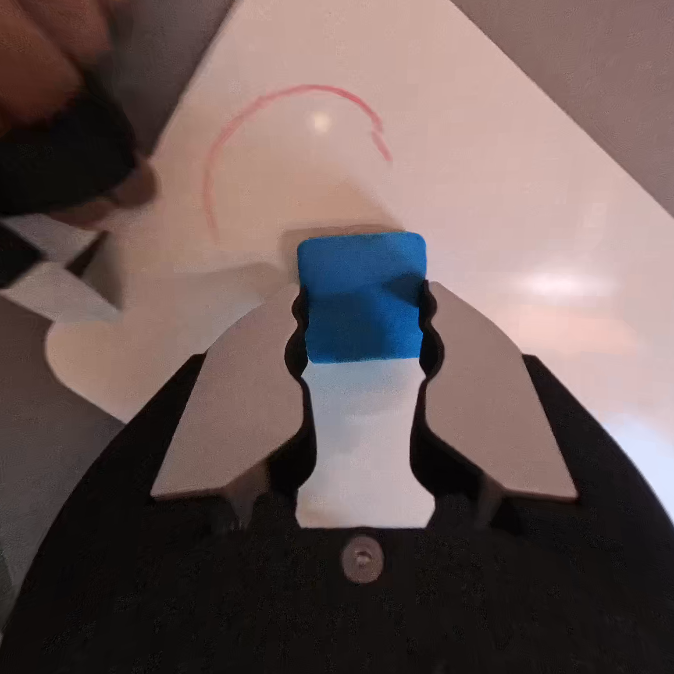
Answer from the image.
At what distance from the camera does point (344, 246) appear in centimeters?
13.0cm.

How far back from the lens is point (500, 334) in centimeters?
9.7cm.

Depth estimate for point (207, 281), please. (Unit: centimeters)
16.2cm.

